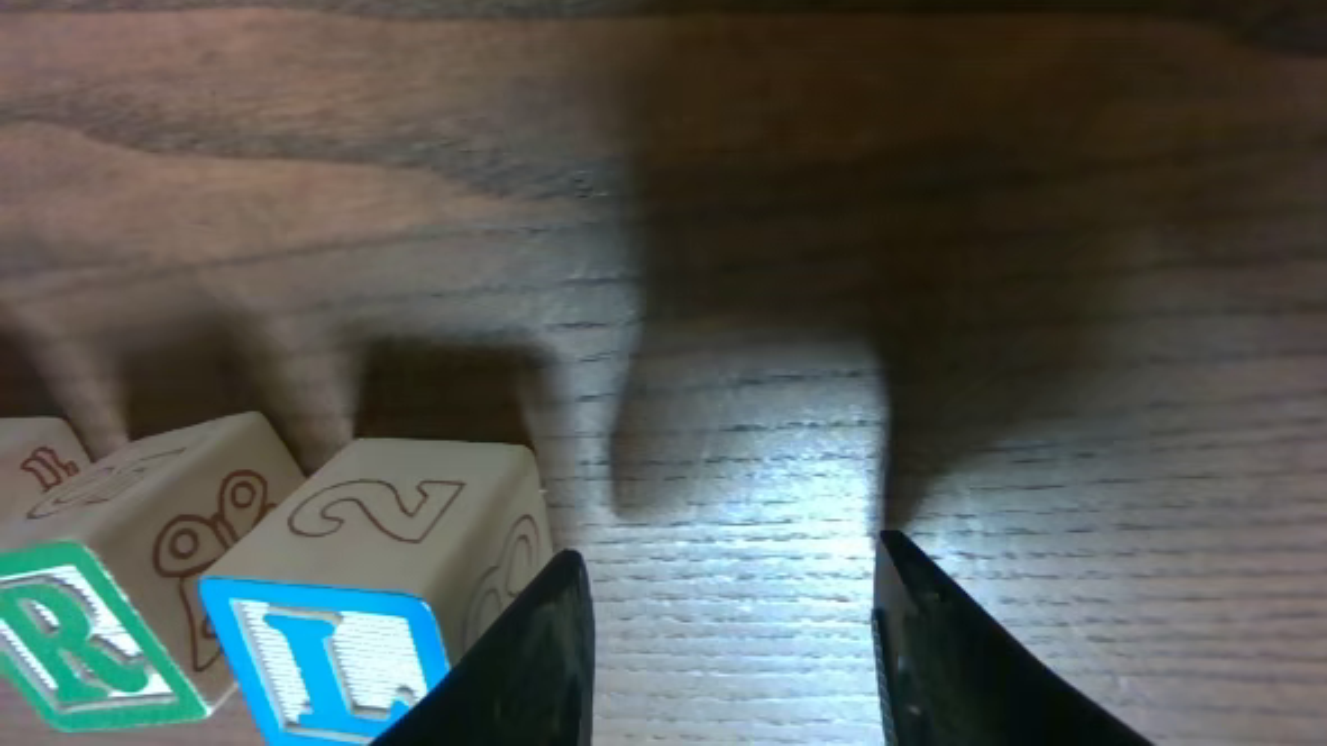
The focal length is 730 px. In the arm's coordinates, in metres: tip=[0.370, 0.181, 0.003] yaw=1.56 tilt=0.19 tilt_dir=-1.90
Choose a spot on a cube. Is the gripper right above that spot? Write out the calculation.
Cube: pixel (376, 574)
Where the gripper would land: (725, 547)
Gap right in the picture ~ -0.035 m
Gap up in the picture ~ 0.013 m, ignoring height (the point only appears below the landing spot because of the viewpoint)
Picture right, in the arm's axes = (cos(yaw), sin(yaw)) = (cos(1.56), sin(1.56)) = (0.011, 1.000)
Picture up, in the arm's axes = (-sin(yaw), cos(yaw)) = (-1.000, 0.011)
Move = gap right * picture right + gap up * picture up = -0.035 * (0.011, 1.000) + 0.013 * (-1.000, 0.011) = (-0.013, -0.035) m
Target = tip + move = (0.370, 0.181) + (-0.013, -0.035) = (0.357, 0.146) m
Length of the move = sqrt((-0.013)**2 + (-0.035)**2) = 0.037 m
Lined up (within 0.02 m)? 0.037 >= 0.02, so no
